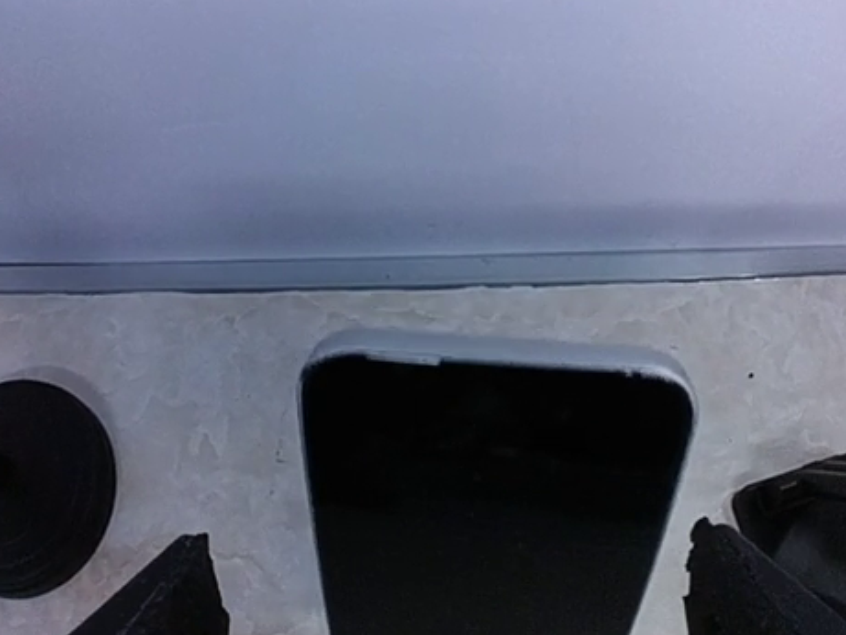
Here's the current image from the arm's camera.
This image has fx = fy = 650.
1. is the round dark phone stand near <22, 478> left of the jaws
Yes.
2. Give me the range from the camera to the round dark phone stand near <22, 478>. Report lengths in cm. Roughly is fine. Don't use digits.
Twenty-five centimetres.
